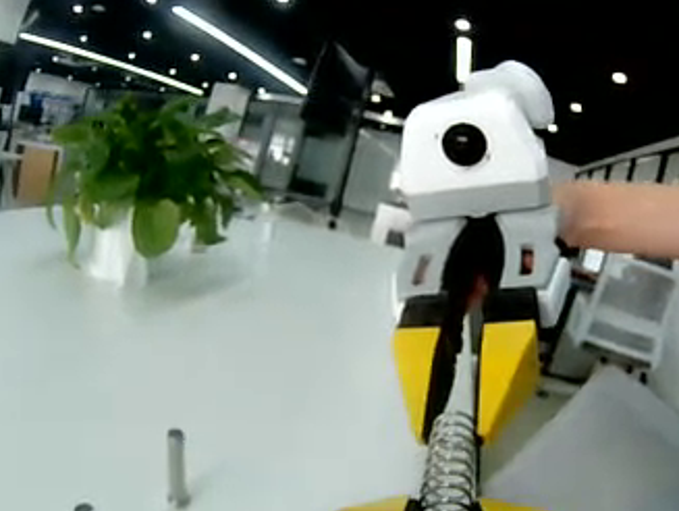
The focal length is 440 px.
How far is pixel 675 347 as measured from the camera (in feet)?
5.520

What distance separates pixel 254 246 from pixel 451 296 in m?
0.995

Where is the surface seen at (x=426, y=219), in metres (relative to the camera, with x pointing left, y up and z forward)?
(-0.046, 0.020, 0.234)

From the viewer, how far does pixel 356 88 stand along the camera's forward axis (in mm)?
2051

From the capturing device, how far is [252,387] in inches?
17.23

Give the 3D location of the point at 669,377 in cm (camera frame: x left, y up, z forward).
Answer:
(-160.5, -57.2, 165.4)

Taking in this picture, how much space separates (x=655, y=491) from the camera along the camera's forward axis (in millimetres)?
184

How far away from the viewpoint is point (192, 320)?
0.573m

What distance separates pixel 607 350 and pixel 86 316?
2.205 metres

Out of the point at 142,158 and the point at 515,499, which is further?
the point at 142,158

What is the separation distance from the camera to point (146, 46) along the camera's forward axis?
5394mm

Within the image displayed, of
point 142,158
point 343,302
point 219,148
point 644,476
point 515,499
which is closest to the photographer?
point 644,476

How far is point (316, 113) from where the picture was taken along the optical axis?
180.0 cm

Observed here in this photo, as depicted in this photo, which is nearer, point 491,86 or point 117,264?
point 491,86

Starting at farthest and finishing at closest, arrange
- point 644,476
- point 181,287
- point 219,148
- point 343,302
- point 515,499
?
point 343,302 → point 181,287 → point 219,148 → point 515,499 → point 644,476

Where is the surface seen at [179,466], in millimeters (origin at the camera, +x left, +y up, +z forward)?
(109, -128, 246)

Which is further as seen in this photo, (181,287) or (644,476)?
(181,287)

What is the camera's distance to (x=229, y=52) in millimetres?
5578

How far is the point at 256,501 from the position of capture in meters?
0.273

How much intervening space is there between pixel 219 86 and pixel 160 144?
20.079ft

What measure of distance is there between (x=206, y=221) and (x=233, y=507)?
50.4 centimetres

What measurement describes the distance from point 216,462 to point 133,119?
0.513 metres

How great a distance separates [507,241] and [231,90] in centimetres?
656.5
